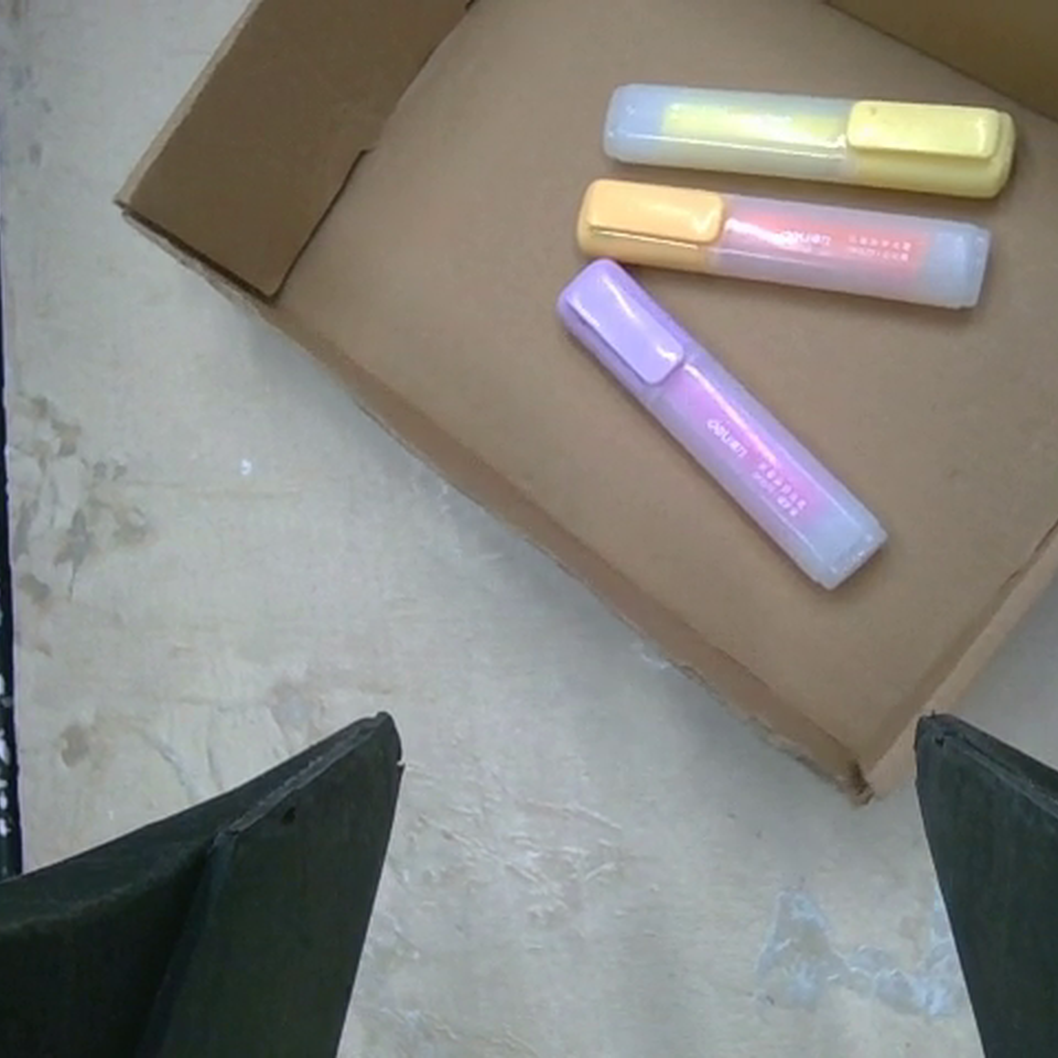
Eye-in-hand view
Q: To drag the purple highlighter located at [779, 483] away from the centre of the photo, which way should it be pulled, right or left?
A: Right
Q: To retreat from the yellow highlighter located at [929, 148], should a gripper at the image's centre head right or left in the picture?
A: Left
